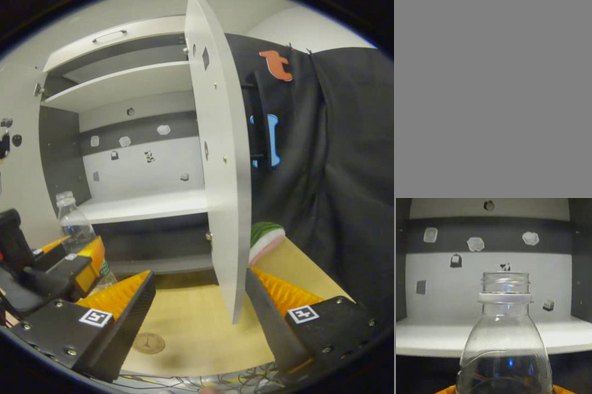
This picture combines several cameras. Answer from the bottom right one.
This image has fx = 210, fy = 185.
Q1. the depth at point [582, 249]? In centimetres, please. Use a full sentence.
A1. Point [582, 249] lies at roughly 50.8 cm from the camera.

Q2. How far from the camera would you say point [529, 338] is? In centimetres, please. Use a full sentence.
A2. The camera is separated from point [529, 338] by 10.8 cm.

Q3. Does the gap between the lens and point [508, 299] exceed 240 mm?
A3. nope

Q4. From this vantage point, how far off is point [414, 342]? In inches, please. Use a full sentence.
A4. In camera coordinates, point [414, 342] has a depth of 12.7 in.

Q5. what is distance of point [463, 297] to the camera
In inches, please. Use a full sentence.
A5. The distance from the camera to point [463, 297] is 22.4 in.

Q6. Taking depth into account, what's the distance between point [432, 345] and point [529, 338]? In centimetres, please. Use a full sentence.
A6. Taking depth into account, point [432, 345] and point [529, 338] are 23.9 cm apart.

